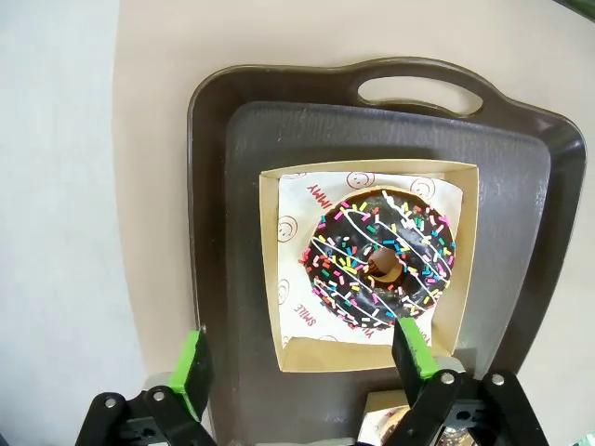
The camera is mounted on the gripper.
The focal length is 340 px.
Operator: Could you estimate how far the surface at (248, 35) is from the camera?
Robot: Around 19 centimeters
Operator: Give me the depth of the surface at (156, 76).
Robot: Around 20 centimeters
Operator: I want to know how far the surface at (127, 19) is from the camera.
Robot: Around 19 centimeters
